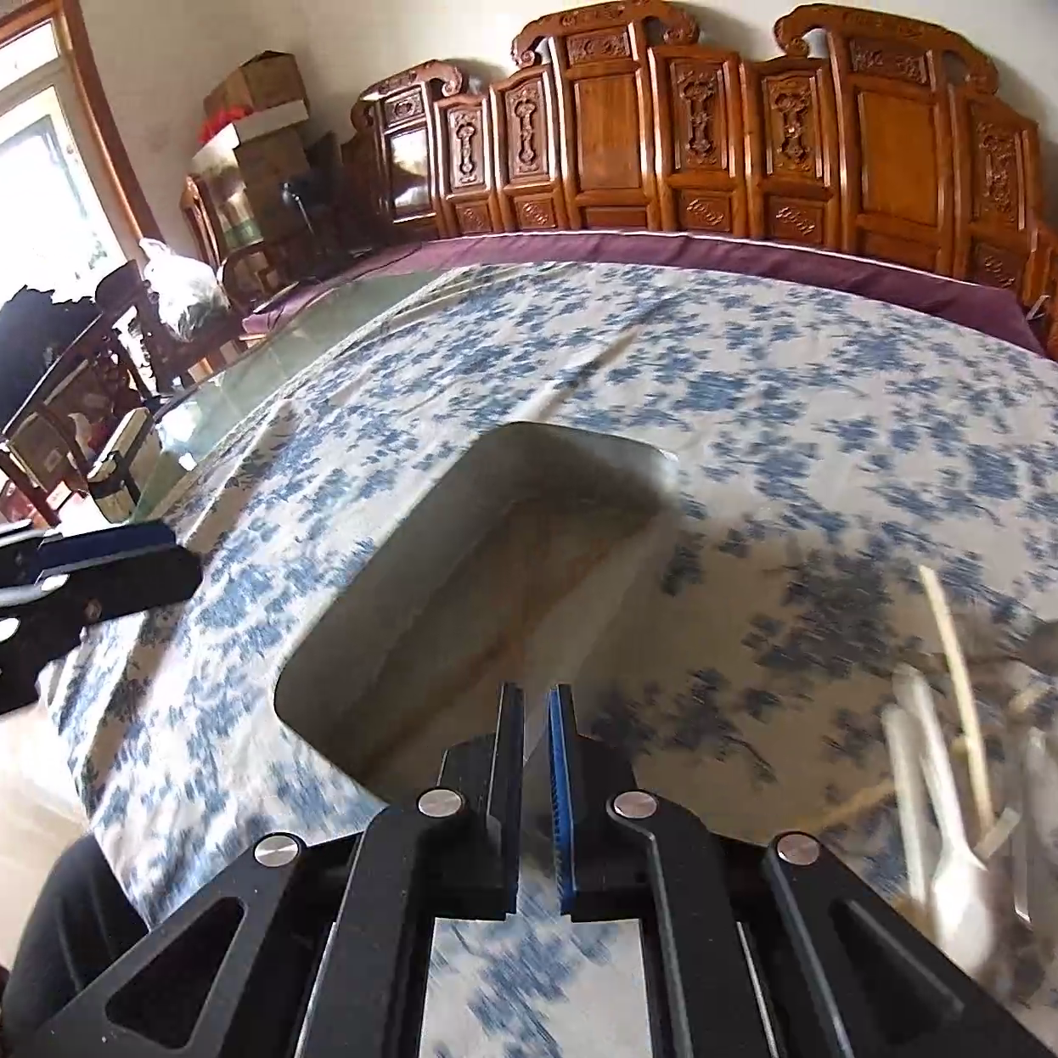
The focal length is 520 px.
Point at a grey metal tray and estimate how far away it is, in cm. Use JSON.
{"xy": [510, 572], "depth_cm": 29.6}
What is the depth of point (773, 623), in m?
0.240
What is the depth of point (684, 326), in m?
0.451
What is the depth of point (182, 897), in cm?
19.6
